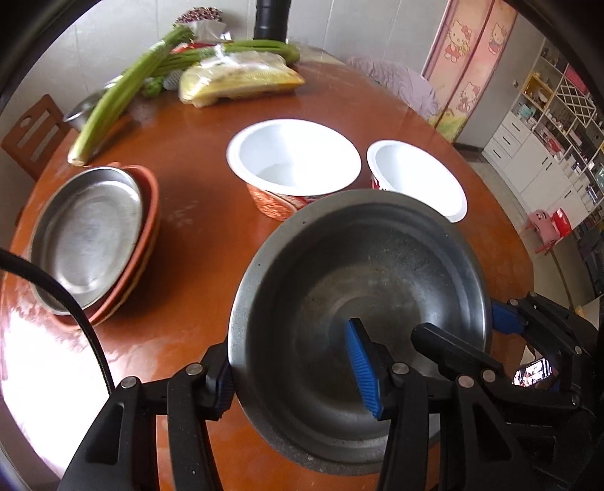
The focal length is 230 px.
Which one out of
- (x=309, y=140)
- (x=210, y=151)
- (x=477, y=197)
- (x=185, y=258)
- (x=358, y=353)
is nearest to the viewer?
(x=358, y=353)

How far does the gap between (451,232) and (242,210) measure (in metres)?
0.169

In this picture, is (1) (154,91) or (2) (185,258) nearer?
(2) (185,258)

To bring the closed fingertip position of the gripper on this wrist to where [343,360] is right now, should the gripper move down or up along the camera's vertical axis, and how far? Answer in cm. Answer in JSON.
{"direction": "down", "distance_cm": 2.0}

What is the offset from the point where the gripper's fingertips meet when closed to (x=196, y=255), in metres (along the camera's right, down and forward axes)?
(-0.084, -0.042, 0.046)

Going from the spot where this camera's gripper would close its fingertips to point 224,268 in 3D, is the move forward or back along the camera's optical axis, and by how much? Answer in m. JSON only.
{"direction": "forward", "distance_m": 0.045}

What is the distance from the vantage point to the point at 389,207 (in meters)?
0.108

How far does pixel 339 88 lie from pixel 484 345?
1.707 ft

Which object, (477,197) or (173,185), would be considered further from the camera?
(477,197)

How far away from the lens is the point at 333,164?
7.75 inches

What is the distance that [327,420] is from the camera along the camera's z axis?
10.0 cm

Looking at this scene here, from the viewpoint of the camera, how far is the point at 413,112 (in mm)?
392

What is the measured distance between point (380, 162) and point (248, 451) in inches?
10.33

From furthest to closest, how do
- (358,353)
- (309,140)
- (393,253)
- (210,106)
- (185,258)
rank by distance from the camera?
(210,106) > (309,140) > (185,258) > (393,253) > (358,353)

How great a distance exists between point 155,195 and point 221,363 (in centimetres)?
13.9

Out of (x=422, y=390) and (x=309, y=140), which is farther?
(x=309, y=140)

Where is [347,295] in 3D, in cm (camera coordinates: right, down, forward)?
(2.7, 1.8, 13.0)

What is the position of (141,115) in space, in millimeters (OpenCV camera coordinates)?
(-291, -274, 285)

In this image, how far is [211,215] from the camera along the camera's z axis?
19.6cm

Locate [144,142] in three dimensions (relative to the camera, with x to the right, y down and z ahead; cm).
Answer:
(-22.4, -17.5, 24.4)

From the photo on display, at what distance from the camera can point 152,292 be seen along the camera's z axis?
0.157 m

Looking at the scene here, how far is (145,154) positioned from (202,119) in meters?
0.102

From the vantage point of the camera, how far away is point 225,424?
0.123 m

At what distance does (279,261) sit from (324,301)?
43 millimetres

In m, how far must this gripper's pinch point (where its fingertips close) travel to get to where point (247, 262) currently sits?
0.073

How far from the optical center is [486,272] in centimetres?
20.7

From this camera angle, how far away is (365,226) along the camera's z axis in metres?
0.117
